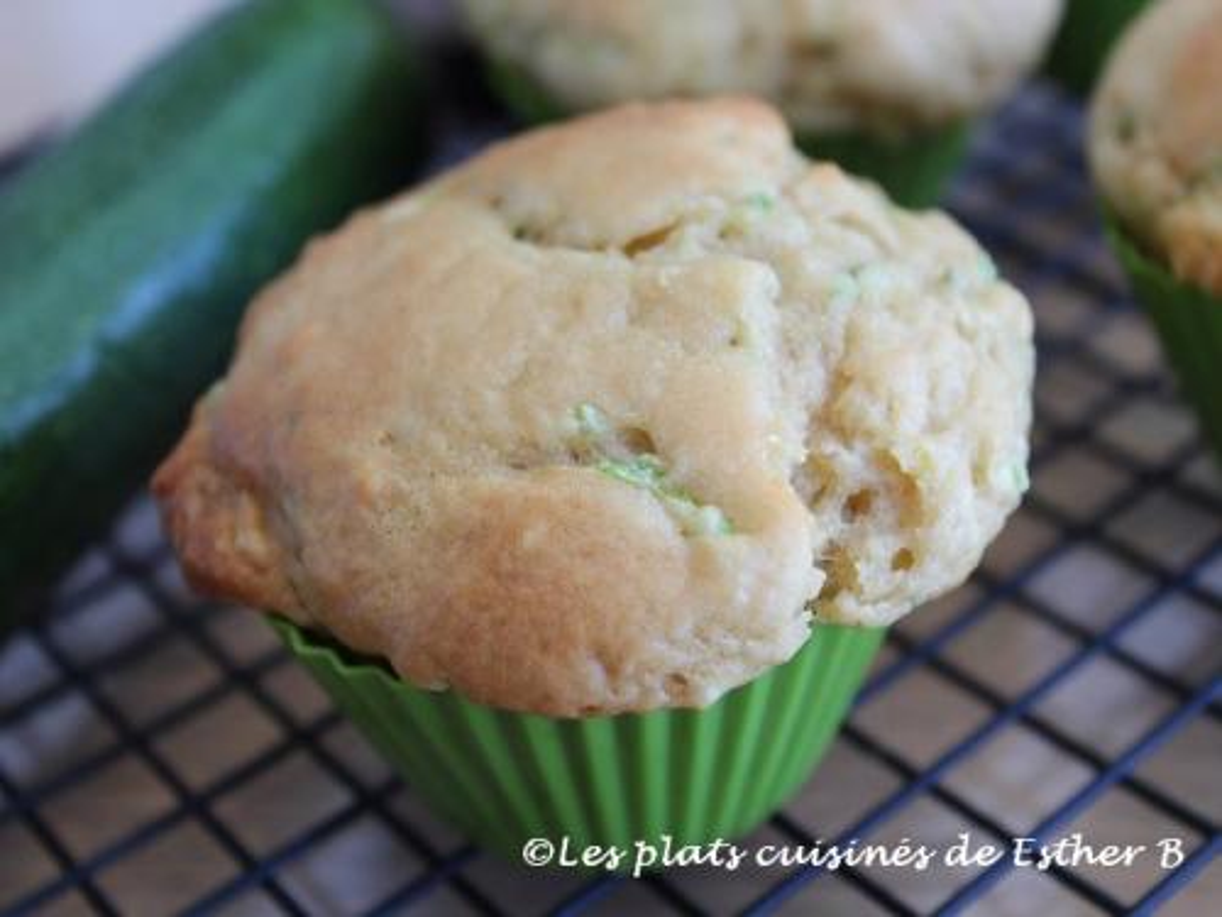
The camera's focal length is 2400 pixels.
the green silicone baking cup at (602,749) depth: 25.7 cm
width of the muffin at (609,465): 9.3 cm
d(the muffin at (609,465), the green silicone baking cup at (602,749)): 3.1 cm
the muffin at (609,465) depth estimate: 25.0 cm
